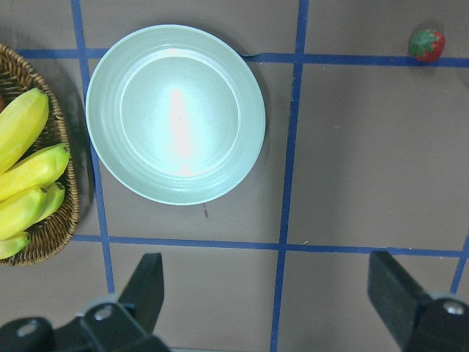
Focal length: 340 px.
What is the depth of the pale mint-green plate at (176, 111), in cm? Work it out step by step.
Actual span ≈ 19.5 cm
Opposite edges: (175, 25), (175, 204)
Span in the image = 204 - 25 = 179 px
Depth = focal length · actual span / span in the image = 340 · 19.5 / 179 = 37.0 cm
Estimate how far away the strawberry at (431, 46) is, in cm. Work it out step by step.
Actual span ≈ 3.1 cm
Opposite edges: (411, 40), (442, 50)
Span in the image = √((442 - 411)² + (50 - 40)²) = 33 px
Depth = focal length · actual span / span in the image = 340 · 3.1 / 33 = 31.9 cm
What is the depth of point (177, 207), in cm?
43.9
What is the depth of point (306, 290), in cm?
47.9
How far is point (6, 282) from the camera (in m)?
0.494
